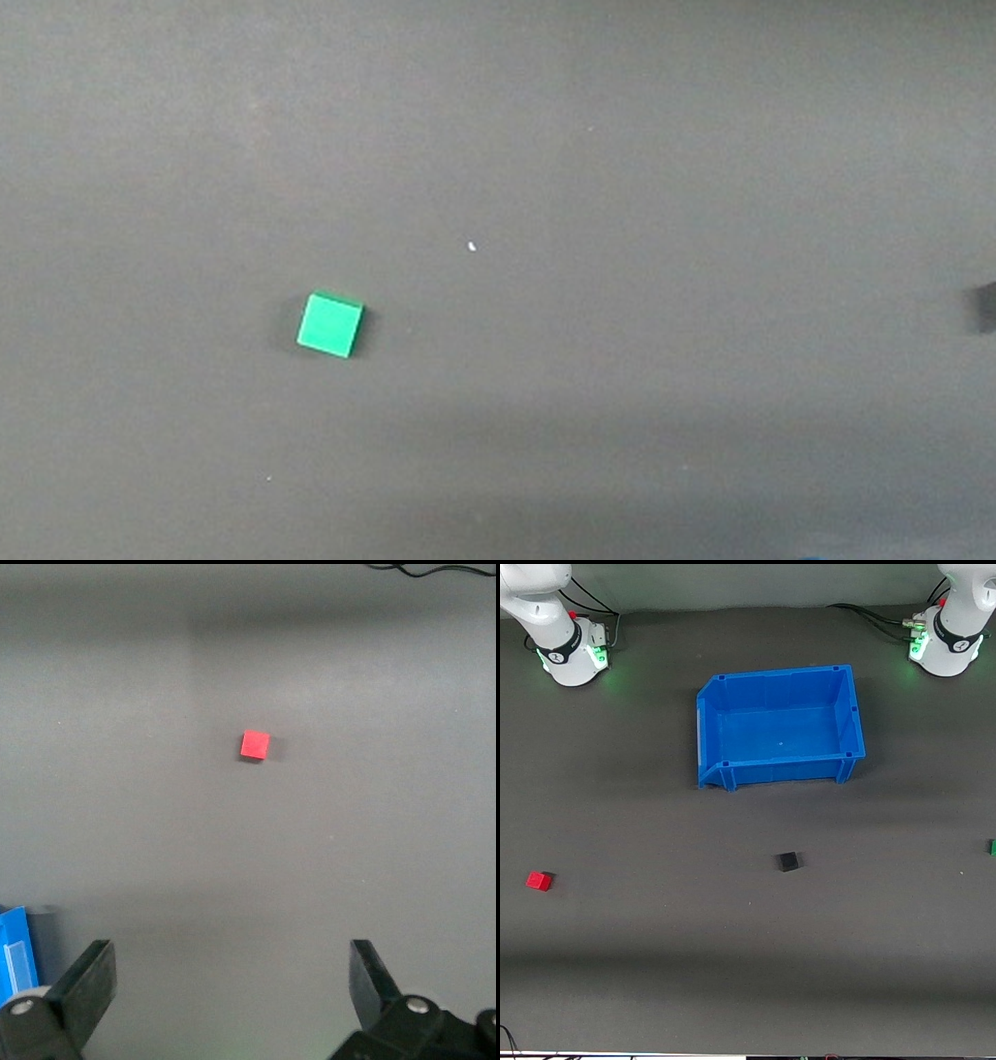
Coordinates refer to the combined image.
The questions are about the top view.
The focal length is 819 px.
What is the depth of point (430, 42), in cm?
55.5
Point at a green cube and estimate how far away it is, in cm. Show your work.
Position in the image: (333, 329)
Edge pixels: (323, 351), (337, 295)
Apparent span = sqrt((337 - 323)**2 + (351 - 295)**2) = 58 px
Physical span ~ 4.1 cm
Depth = focal length * physical span / apparent span = 819 * 4.1 / 58 = 57.9 cm
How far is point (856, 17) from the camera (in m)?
0.550
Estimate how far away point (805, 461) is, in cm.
60.3
